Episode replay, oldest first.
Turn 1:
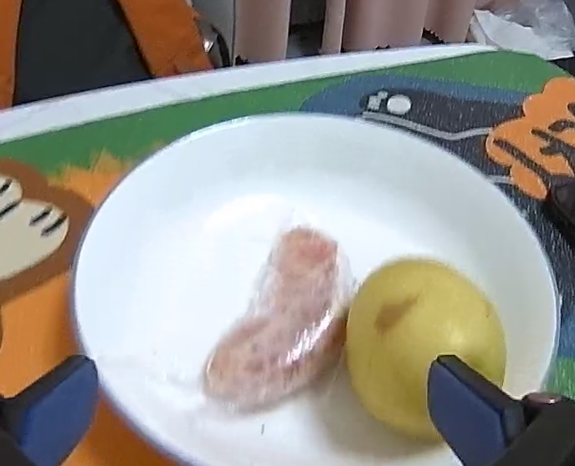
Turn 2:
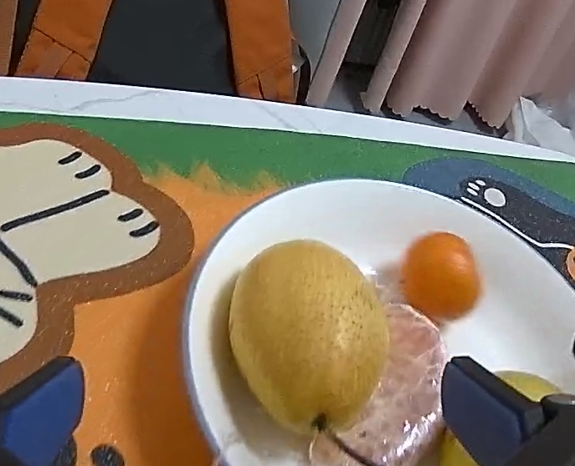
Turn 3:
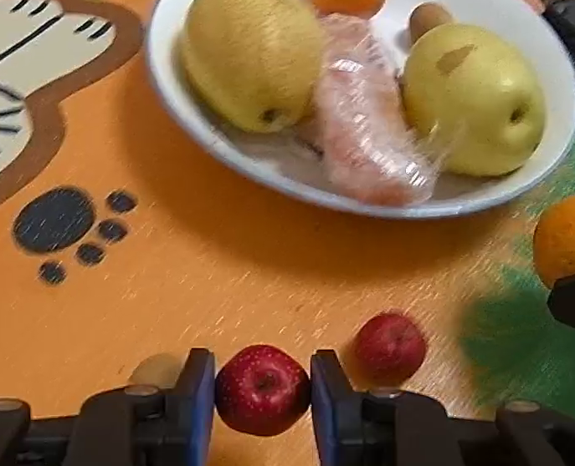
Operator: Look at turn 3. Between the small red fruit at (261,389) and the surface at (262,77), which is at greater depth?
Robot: The surface at (262,77).
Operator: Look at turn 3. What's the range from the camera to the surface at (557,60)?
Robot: 288 mm.
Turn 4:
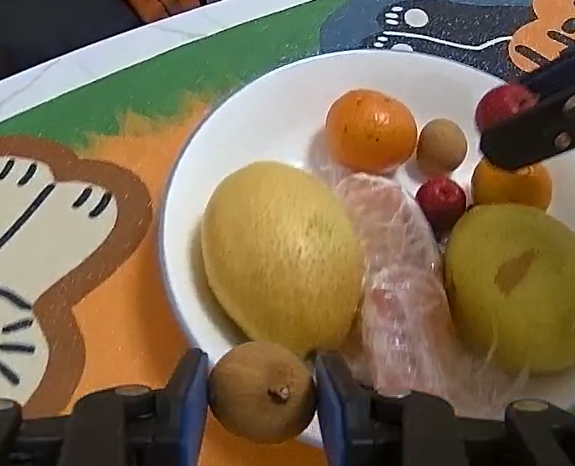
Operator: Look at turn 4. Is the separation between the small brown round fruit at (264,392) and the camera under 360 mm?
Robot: Yes.
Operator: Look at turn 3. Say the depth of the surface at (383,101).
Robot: 241 mm.
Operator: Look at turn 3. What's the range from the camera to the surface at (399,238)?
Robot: 264 mm.
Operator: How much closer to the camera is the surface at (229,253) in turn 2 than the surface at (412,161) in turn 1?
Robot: 63 mm.
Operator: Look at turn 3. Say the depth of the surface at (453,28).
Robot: 249 mm.
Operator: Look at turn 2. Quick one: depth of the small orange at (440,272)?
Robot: 283 mm.
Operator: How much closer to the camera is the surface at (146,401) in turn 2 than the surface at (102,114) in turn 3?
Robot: 49 mm.
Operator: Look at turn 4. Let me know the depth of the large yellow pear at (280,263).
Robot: 218 mm.
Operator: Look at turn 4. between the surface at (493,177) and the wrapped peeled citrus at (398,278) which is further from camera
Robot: The surface at (493,177).
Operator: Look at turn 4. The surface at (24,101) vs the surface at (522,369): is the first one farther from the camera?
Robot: Yes.
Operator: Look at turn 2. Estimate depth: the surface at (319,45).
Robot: 681 mm.
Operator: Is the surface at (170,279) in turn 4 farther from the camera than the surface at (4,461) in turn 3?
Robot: Yes.
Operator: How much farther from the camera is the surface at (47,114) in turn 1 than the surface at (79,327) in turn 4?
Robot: 125 mm.
